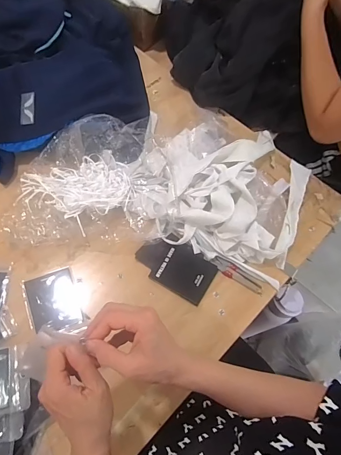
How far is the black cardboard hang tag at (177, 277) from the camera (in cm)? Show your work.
Opposite edges: (141, 246), (209, 286)
Actual size ≈ 14.3 cm
Apparent size = √((209 - 141)² + (286 - 246)²) = 79 px
Focal length ≈ 320 px
Depth = focal length × actual size / apparent size = 320 × 14.3 / 79 = 57.9 cm
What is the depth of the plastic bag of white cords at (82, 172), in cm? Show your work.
Opposite edges: (20, 185), (161, 185)
Actual size ≈ 25.3 cm
Apparent size = 161 - 20 = 141 px
Depth = focal length × actual size / apparent size = 320 × 25.3 / 141 = 57.4 cm
